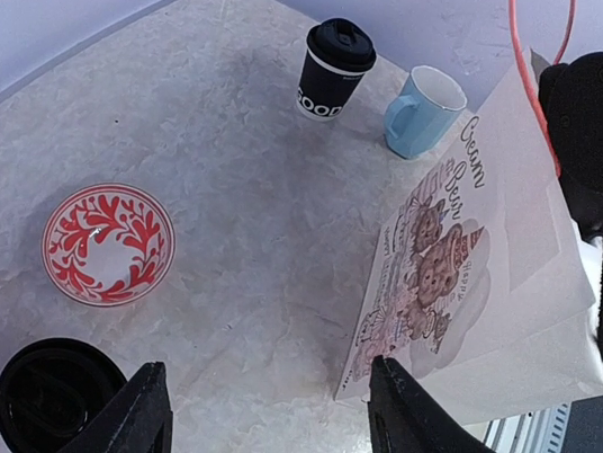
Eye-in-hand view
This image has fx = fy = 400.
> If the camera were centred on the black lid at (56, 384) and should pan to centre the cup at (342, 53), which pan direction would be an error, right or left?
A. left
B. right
A.
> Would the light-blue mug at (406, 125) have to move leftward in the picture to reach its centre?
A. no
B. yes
B.
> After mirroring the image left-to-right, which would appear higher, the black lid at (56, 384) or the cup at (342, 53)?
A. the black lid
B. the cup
B.
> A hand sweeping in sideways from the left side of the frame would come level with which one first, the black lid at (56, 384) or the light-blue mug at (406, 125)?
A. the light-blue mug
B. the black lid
B.
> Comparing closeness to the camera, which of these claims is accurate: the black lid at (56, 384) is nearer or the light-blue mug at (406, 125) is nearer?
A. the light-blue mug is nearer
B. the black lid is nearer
B.
